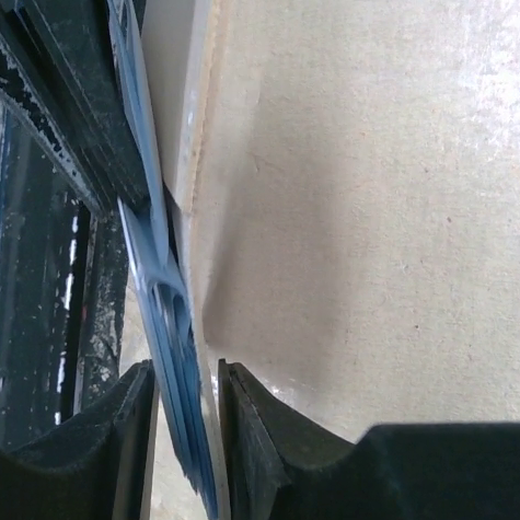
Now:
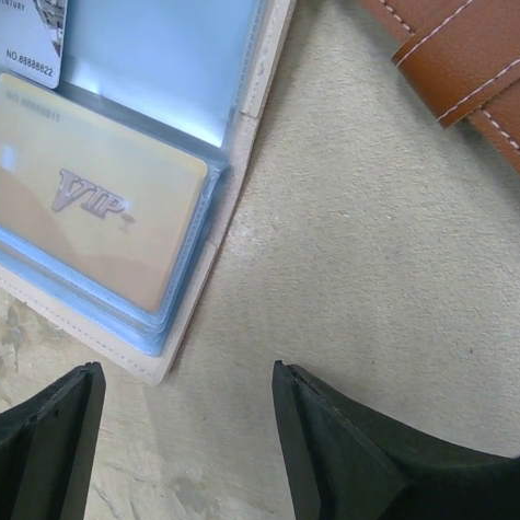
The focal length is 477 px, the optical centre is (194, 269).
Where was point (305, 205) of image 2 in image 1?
[505, 346]
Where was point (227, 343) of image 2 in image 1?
hidden
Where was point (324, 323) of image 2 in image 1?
hidden
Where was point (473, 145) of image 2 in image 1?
out of view
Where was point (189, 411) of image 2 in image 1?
hidden
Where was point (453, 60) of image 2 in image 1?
out of view
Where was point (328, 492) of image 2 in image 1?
on the gripper
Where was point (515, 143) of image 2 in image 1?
out of view
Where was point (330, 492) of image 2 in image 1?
on the gripper
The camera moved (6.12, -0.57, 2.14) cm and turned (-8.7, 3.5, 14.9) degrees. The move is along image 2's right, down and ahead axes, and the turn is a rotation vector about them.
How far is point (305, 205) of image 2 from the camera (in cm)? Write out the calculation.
Match in image 1: (505, 346)
Lens distortion: small
Without the rotation = (505, 346) rotated by (8.7, -3.5, -14.9) degrees = (465, 197)
Parallax in x = 465 - 305 = 160 px
Pixels from centre = 465 - 194 = 271 px
Depth = (focal length · move right - pixels from centre · move ahead) / parallax = (477 · 6.12 - 271 · 2.14) / 160 = (2919.24 - 579.94) / 160 = 2339.3 / 160 = 14.6 cm
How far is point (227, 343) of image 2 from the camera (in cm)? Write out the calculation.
Match in image 1: hidden, so can't triangulate
Depth ≈ 16.6 cm
